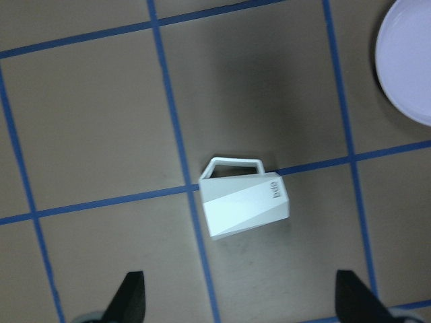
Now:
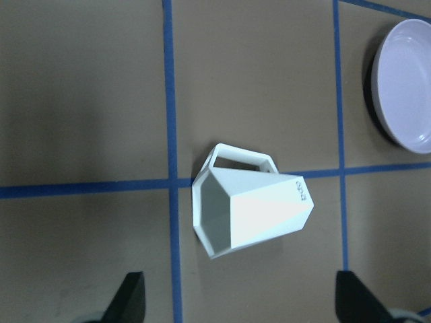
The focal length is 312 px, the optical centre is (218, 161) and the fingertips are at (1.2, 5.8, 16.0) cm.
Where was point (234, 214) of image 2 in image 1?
[210, 214]
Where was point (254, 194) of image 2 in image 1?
[225, 198]
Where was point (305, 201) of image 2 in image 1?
[279, 198]
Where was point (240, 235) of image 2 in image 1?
[217, 227]
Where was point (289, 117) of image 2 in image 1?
[285, 120]
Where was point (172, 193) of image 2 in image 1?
[190, 195]
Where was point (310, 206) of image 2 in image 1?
[285, 201]
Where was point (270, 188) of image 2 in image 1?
[243, 191]
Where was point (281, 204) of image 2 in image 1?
[253, 202]
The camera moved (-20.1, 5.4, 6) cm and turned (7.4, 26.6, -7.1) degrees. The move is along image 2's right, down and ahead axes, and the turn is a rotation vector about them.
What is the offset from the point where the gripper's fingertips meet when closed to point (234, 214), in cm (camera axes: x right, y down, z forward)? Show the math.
In image 1: (210, 214)
Lens distortion: small
Corrected for the turn = (210, 214) rotated by (-7.4, -26.6, 7.1) degrees = (38, 256)
Parallax in x = 38 − 234 = -196 px
Pixels from centre = 38 − 218 = -180 px
Depth = (focal length × move right − pixels from centre × move ahead) / parallax = (312 × (-20.1) − (-180) × 6) / (-196) = (-6271.2 − (-1080)) / (-196) = -5191.2 / (-196) = 26.5 cm
Right of the camera = (x − centre x) × depth / focal length = (234 − 218) × 26.5 / 312 = 1.4 cm
Down from the camera = (y − centre y) × depth / focal length = (214 − 161) × 26.5 / 312 = 4.5 cm
Offset = (right, down, depth) − fingertips = (1.4, 4.5, 26.5) − (1.2, 5.8, 16.0) = (0.2, -1.3, 10.5) cm
Between the fingers? no
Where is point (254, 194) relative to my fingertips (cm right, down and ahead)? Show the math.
In image 1: (225, 198)
Lens distortion: small
Corrected for the turn = (225, 198) rotated by (-7.4, -26.6, 7.1) degrees = (60, 238)
Parallax in x = 60 − 254 = -194 px
Pixels from centre = 60 − 218 = -158 px
Depth = (focal length × move right − pixels from centre × move ahead) / parallax = (312 × (-20.1) − (-158) × 6) / (-194) = (-6271.2 − (-948)) / (-194) = -5323.2 / (-194) = 27.4 cm
Right of the camera = (x − centre x) × depth / focal length = (254 − 218) × 27.4 / 312 = 3.2 cm
Down from the camera = (y − centre y) × depth / focal length = (194 − 161) × 27.4 / 312 = 2.9 cm
Offset = (right, down, depth) − fingertips = (3.2, 2.9, 27.4) − (1.2, 5.8, 16.0) = (2.0, -2.9, 11.4) cm
Between the fingers? no
